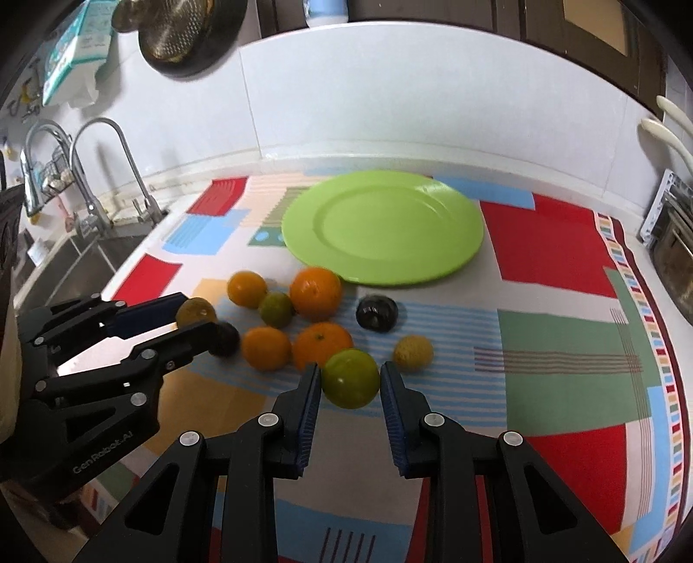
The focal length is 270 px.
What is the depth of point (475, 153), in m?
0.313
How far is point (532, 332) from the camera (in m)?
0.189
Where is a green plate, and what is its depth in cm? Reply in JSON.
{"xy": [381, 227], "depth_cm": 28.5}
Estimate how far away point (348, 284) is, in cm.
23.6
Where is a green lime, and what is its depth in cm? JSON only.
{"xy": [350, 374], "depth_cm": 11.7}
